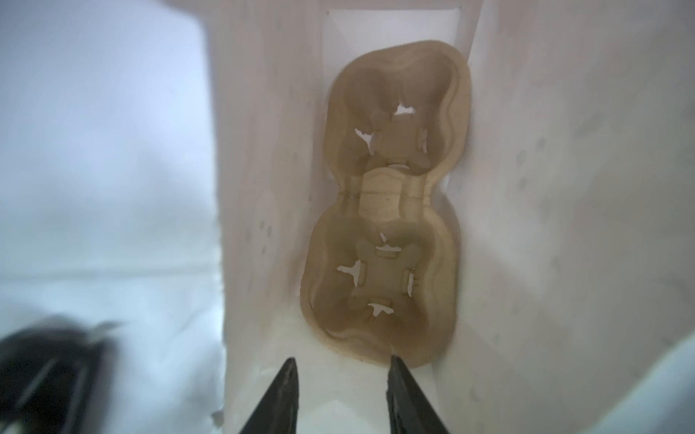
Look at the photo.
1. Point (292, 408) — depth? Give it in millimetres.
77 millimetres.
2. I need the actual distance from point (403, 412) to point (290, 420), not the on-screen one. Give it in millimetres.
35 millimetres.
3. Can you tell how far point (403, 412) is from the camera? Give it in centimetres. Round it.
7 centimetres.
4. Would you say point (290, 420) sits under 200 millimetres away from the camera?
Yes.
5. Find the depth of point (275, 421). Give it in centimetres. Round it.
6 centimetres.
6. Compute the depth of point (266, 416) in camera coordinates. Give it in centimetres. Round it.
6 centimetres.
